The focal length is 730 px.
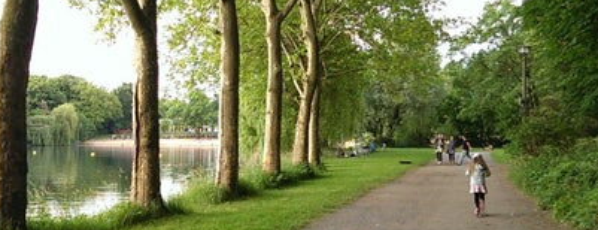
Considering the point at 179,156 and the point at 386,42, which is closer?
the point at 386,42

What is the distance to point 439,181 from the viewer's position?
23864mm

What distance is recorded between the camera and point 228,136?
18.3 m

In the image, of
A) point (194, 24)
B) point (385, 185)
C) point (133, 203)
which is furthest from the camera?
point (194, 24)

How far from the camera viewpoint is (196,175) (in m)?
23.4

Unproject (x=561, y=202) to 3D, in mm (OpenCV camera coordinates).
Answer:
(4472, 1504, 13050)

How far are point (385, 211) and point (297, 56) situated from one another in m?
18.0

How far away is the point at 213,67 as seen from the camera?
103ft

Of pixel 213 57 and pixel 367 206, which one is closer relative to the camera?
pixel 367 206

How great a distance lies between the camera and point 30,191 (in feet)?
64.6

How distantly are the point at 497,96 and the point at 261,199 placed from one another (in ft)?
106

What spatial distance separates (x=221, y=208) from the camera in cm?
1559

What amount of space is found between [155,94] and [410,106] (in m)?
54.1

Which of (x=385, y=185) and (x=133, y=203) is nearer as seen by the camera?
(x=133, y=203)

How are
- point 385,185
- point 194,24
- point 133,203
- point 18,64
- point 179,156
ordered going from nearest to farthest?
point 18,64, point 133,203, point 385,185, point 194,24, point 179,156

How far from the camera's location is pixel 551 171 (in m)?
17.1

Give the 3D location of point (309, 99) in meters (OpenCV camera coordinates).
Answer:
(0.39, -0.61, 29.00)

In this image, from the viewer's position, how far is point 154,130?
13716 mm

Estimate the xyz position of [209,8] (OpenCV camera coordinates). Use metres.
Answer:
(-3.18, -3.79, 25.95)

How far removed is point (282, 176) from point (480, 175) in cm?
939

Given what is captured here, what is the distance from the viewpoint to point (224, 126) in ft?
60.6

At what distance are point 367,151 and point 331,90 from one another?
38.8ft

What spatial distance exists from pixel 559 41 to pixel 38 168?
3346 centimetres
